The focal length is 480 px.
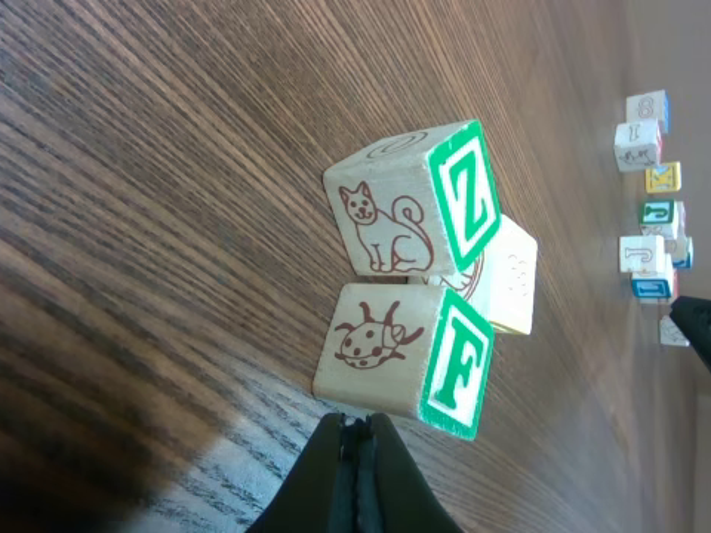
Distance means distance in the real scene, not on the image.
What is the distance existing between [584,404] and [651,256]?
149 millimetres

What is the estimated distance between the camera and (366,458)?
8.0 cm

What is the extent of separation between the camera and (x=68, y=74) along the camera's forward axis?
76 millimetres

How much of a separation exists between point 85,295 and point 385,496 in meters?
0.06

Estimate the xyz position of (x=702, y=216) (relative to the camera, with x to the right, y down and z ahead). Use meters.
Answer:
(0.482, -0.069, 0.654)

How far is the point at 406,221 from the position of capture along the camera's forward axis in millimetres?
110

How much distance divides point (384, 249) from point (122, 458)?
70 millimetres

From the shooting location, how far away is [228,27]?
9.9 centimetres

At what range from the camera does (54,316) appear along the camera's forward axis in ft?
0.24

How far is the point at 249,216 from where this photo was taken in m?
0.10

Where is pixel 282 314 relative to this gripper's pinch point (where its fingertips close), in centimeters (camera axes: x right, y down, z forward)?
(-1.7, -2.3, 1.4)

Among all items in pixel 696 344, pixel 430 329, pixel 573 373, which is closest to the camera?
pixel 430 329

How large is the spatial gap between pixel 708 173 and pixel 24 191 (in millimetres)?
727

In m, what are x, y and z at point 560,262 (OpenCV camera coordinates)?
(0.116, -0.002, 0.271)

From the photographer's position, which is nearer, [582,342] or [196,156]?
[196,156]

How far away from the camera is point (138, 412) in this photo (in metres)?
0.08

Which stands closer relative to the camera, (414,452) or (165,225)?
(165,225)

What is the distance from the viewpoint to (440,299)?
0.341 feet

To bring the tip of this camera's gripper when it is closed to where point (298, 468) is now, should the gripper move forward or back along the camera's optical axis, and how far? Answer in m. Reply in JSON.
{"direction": "back", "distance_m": 0.026}

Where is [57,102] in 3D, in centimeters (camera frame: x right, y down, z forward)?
(-4.6, -2.5, 7.4)

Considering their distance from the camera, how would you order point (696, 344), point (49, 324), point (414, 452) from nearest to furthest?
point (49, 324), point (414, 452), point (696, 344)

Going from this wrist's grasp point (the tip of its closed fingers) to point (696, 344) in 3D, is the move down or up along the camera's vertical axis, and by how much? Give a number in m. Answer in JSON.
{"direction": "down", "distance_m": 0.033}

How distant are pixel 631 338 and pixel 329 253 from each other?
16.67 inches

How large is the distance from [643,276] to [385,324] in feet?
1.33

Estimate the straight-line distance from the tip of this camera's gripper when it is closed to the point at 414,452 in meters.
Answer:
0.07

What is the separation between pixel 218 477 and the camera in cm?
9.6

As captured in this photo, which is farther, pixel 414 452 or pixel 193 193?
pixel 414 452
